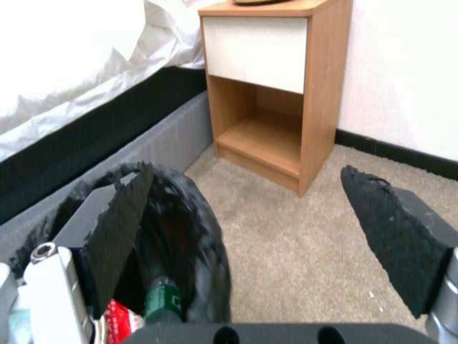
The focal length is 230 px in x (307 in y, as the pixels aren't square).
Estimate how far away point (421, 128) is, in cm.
77.1
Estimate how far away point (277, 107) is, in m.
1.078
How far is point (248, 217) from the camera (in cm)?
75.8
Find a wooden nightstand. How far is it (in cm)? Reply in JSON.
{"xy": [275, 56], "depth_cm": 63.8}
